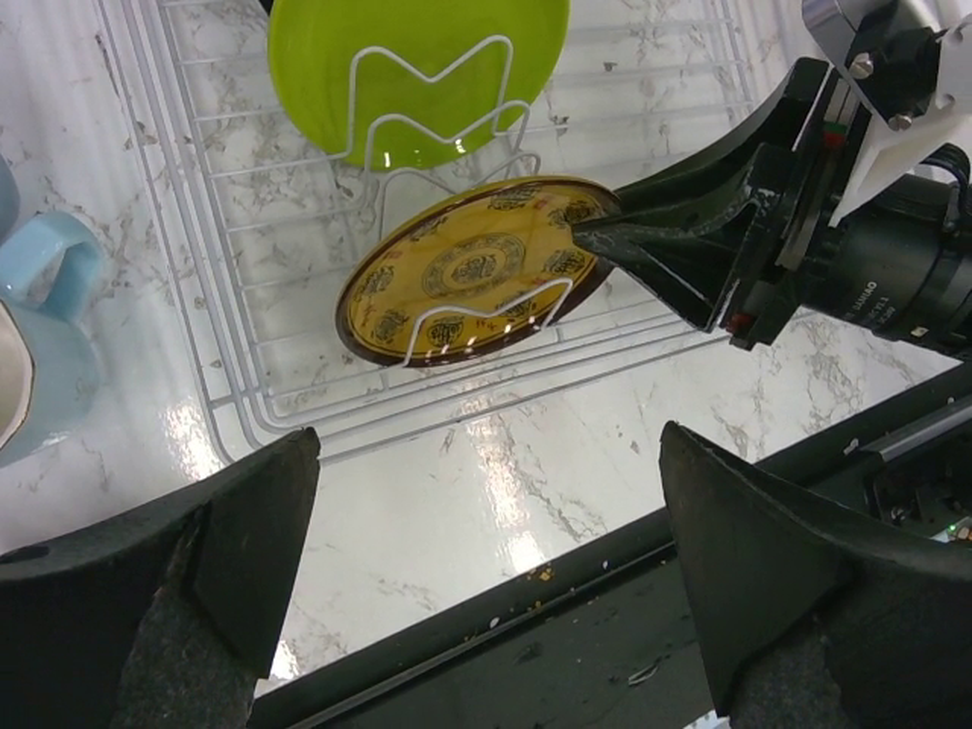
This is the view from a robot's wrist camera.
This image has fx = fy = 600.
[INFO] lateral correction for the light-blue mug at pixel (49, 368) (cm): 16 left
[INFO] the light-blue mug at pixel (49, 368) ahead of fingertips along the tool axis (cm): 6
